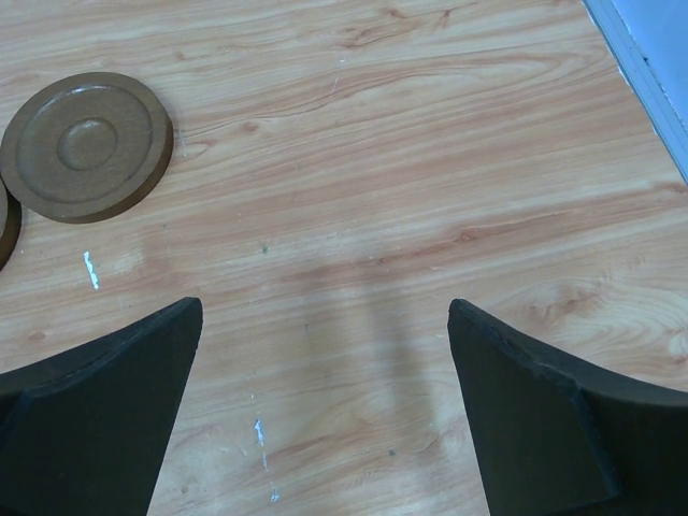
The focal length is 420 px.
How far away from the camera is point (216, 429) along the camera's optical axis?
0.23 m

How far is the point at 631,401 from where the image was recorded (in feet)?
0.20

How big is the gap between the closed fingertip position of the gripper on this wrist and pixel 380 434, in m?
0.11

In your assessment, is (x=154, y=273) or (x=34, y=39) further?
(x=34, y=39)

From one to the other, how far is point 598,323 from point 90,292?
29.9 cm

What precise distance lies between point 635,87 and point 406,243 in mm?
204

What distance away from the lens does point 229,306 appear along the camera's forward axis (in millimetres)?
246

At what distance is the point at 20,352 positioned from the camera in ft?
0.79

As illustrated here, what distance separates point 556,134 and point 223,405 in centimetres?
26.9

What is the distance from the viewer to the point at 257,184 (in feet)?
0.89

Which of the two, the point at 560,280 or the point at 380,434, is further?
the point at 560,280

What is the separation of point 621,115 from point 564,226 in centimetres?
9.6

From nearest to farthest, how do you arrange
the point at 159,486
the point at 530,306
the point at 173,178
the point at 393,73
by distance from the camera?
the point at 159,486
the point at 530,306
the point at 173,178
the point at 393,73

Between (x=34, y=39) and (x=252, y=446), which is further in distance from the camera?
(x=34, y=39)

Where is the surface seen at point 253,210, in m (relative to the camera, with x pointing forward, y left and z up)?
(0.264, 0.055, 0.028)

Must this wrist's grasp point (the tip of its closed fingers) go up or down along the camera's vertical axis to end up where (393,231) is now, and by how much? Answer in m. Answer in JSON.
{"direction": "up", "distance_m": 0.034}

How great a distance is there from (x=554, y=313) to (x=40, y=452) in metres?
0.24

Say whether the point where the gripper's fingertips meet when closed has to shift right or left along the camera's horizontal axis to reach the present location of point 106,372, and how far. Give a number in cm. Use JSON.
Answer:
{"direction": "left", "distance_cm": 4.5}

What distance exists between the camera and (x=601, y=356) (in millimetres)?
232

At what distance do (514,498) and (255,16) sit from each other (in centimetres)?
33.8

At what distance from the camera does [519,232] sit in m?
0.26

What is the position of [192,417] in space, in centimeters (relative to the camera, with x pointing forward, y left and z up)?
(22.7, 8.1, -8.9)

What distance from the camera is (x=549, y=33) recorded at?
302mm

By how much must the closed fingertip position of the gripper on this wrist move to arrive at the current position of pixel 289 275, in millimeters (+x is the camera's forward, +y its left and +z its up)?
(102, 24, 7)

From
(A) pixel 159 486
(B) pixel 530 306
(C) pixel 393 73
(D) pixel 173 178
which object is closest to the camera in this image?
(A) pixel 159 486

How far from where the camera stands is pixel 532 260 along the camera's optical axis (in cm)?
25.0

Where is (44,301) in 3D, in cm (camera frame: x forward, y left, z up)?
(24.9, 17.9, -2.8)
